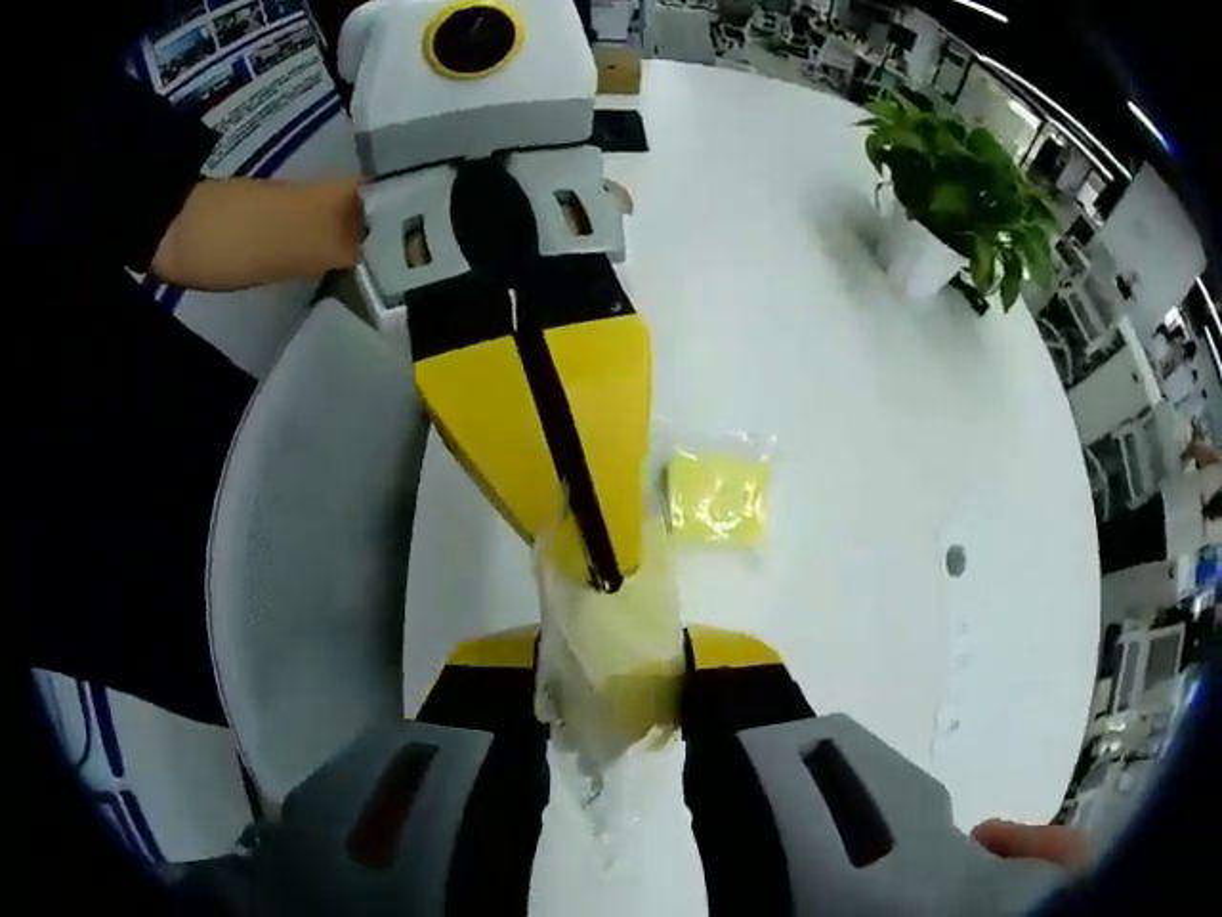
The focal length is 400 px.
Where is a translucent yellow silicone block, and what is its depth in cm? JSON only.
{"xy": [715, 488], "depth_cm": 32.6}
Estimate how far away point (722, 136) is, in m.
0.648
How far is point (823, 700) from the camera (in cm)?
29.0
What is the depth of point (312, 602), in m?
0.251
